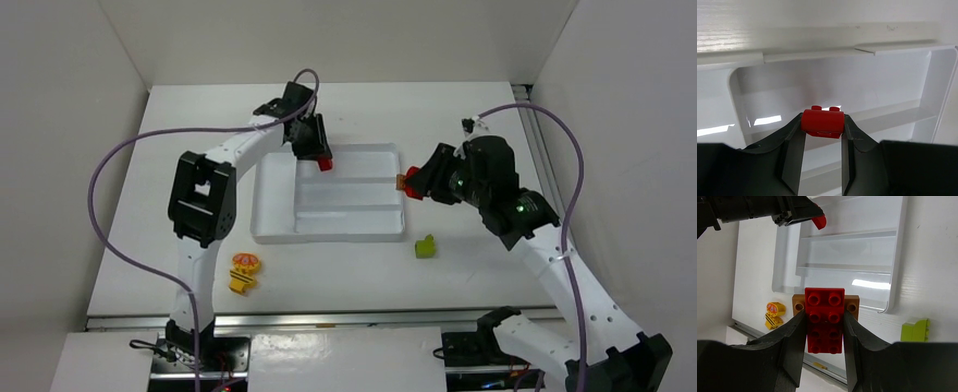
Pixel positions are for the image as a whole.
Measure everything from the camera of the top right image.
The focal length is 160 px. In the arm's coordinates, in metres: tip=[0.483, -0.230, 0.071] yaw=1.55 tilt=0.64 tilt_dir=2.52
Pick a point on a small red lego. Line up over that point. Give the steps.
Small red lego: at (822, 121)
Where the gripper would land: (820, 117)
Gap right in the picture ≈ -0.009 m
Gap up in the picture ≈ 0.013 m, ignoring height (the point only appears below the landing spot because of the viewpoint)
Picture right, in the arm's axes = (cos(yaw), sin(yaw)) = (cos(1.55), sin(1.55)) = (0.021, 1.000)
Picture up, in the arm's axes = (-sin(yaw), cos(yaw)) = (-1.000, 0.021)
Move = gap right · picture right + gap up · picture up = -0.009 · (0.021, 1.000) + 0.013 · (-1.000, 0.021) = (-0.013, -0.009) m
Goal = tip + move = (0.483, -0.230) + (-0.013, -0.009) = (0.470, -0.239) m
Distance to move = √((-0.013)² + (-0.009)²) = 0.016 m
Lined up before moving (within 0.02 m)? 0.016 < 0.02, so yes
